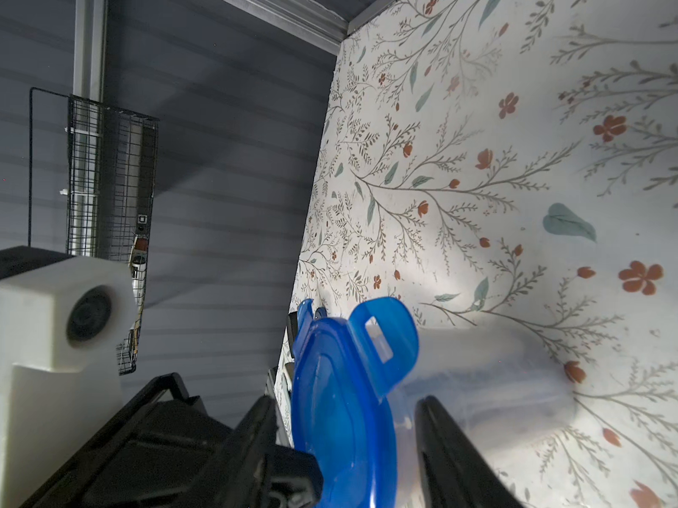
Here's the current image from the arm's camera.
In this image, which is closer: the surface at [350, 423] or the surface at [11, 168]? The surface at [350, 423] is the nearer one.
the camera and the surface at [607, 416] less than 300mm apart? yes
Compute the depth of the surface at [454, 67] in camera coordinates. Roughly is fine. About 271mm from the camera.
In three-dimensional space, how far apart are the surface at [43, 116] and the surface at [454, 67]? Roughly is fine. Roughly 584mm.
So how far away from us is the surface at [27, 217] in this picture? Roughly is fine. About 470mm.
